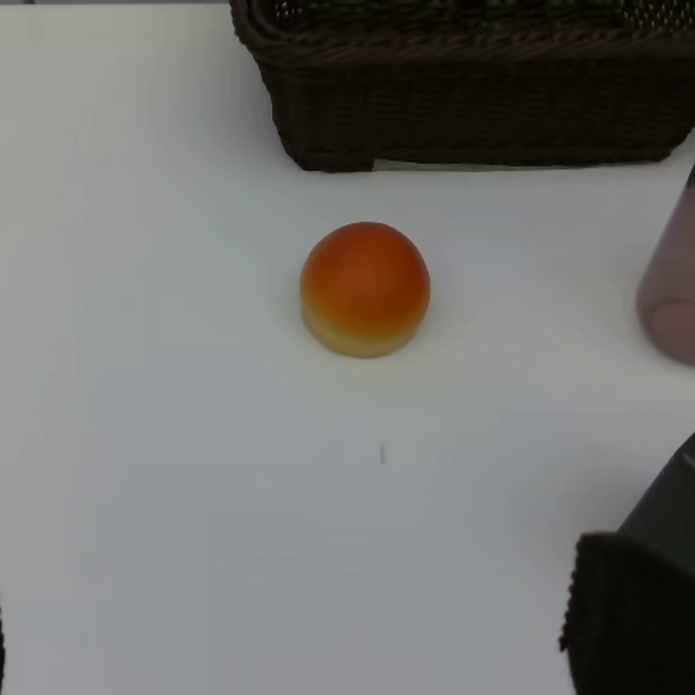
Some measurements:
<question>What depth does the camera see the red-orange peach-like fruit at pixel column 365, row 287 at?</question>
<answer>Roughly 42.3 cm.</answer>
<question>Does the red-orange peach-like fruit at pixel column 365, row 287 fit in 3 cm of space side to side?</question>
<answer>no</answer>
